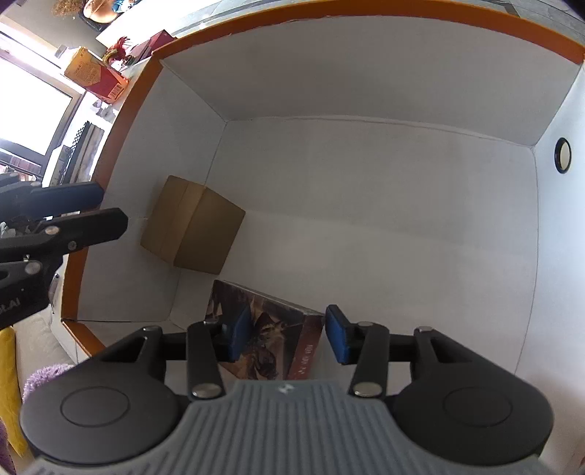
**I need to know: is the spot at <172, 67> over 10 centimeters from the camera?**
Yep.

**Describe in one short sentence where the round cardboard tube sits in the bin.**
The cardboard item is a box rather than a round tube, and it sits against the left wall of the bin.

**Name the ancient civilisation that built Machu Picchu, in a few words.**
The Inca

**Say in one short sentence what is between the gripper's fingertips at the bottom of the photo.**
A dark, glossy box is between the fingertips.

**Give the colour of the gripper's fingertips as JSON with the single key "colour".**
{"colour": "blue"}

**How far is the spot at <309, 112> away from the spot seen at <271, 333> (centimeters)?**
17.4

**How far apart are the spot at <297, 248> and the spot at <172, 67> in real space, point to point (centimeters)?**
17.6

**Let me know the depth of the spot seen at <271, 333>. In centimeters, please.**
13.3

